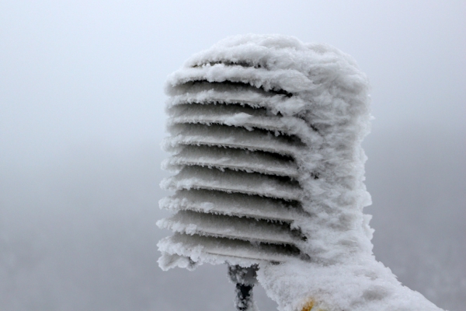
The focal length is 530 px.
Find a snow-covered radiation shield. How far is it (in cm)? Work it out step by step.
Position in the image: (265, 154)
Edge pixels: (237, 263), (293, 40)
Size in pixels = √((293 − 237)² + (263 − 40)²) = 230 px
True size ≈ 19.5 cm
Depth = focal length × true size ÷ size in pixels = 530 × 19.5 ÷ 230 = 44.9 cm
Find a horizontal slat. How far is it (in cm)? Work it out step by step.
Position in the image: (237, 98)
Edge pixels: (176, 92), (307, 104)
Size in pixels = √((307 − 176)² + (104 − 92)²) = 132 px
True size ≈ 11.0 cm
Depth = focal length × true size ÷ size in pixels = 530 × 11.0 ÷ 132 = 44.2 cm
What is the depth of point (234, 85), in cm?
45.0
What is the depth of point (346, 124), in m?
0.446
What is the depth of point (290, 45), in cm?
45.4
